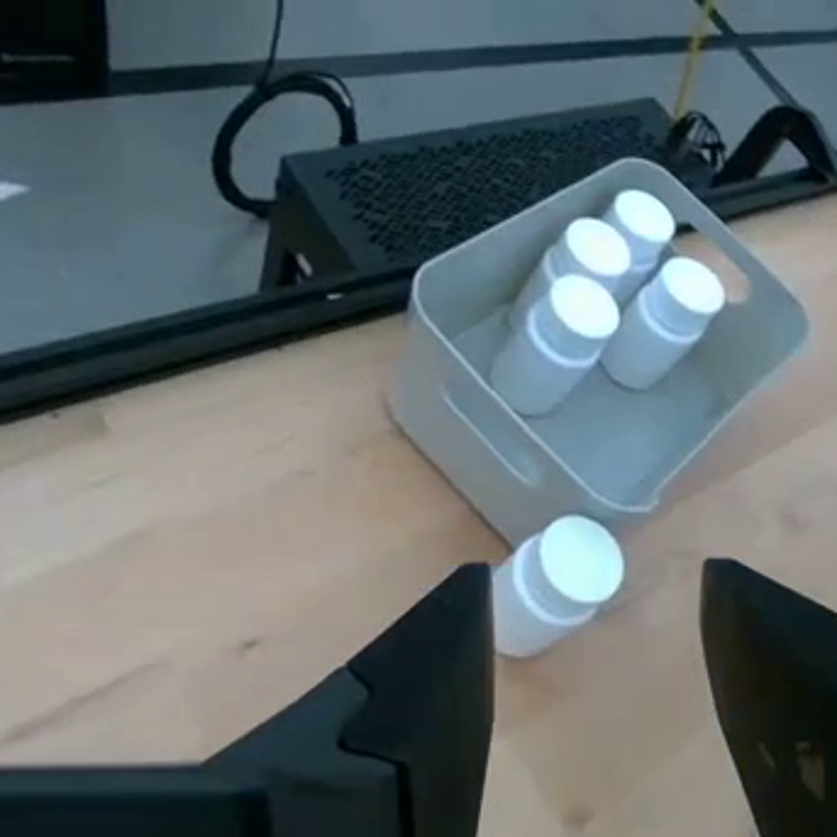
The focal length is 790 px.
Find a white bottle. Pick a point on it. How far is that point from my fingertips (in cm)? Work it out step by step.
Where the fingertips would meet: at (591, 585), depth ≈ 11.0 cm
White bottle: at (557, 577), depth ≈ 29.8 cm
Forward = object depth − fingertip depth = 29.8 − 11.0 = 18.8 cm
Right of the fingertips ≈ 0.5 cm
Down from the fingertips ≈ 3.0 cm
Total distance = √(forward² + right² + down²) = √(18.8² + 0.5² + 3.0²) = 19.0 cm
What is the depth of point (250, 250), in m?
1.403
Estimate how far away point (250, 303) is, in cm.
36.0
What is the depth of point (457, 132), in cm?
93.8
